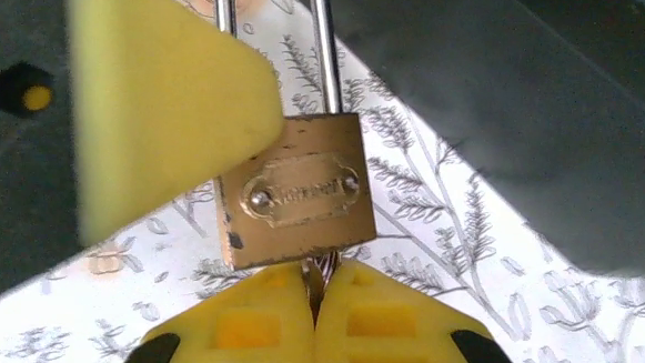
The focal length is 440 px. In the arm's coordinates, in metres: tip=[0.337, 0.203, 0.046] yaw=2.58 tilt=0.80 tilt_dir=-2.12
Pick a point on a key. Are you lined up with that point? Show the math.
Key: pixel (318, 273)
Going straight down, the gripper lands at: (314, 283)
Gap right in the image ≈ 0.000 m
Gap up in the image ≈ 0.001 m
Image right, in the arm's axes = (cos(yaw), sin(yaw)) = (cos(2.58), sin(2.58)) = (-0.846, 0.533)
Image up, in the arm's axes = (-sin(yaw), cos(yaw)) = (-0.533, -0.846)
Move = gap right × image right + gap up × image up = 0.000 × (-0.846, 0.533) + 0.001 × (-0.533, -0.846) = (-0.001, -0.001) m
New position = tip + move = (0.337, 0.203) + (-0.001, -0.001) = (0.336, 0.202) m
Distance to move = √((-0.001)² + (-0.001)²) = 0.001 m
Lined up (within 0.02 m)? 0.001 < 0.02, so yes
